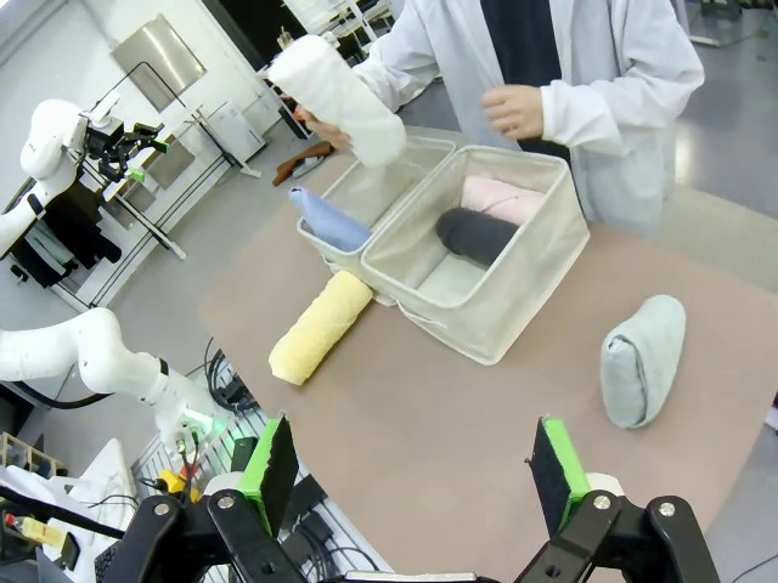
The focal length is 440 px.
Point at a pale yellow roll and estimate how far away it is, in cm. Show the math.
Position in the image: (333, 312)
Edges: (301, 315), (335, 342)
Span in pixels = sqrt((335 - 301)**2 + (342 - 315)**2) = 43 px
Real span ~ 7.5 cm
Depth = focal length * real span / span in pixels = 440 * 7.5 / 43 = 76.7 cm
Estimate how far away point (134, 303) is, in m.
3.54
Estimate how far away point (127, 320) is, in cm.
343.9
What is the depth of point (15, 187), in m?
2.84
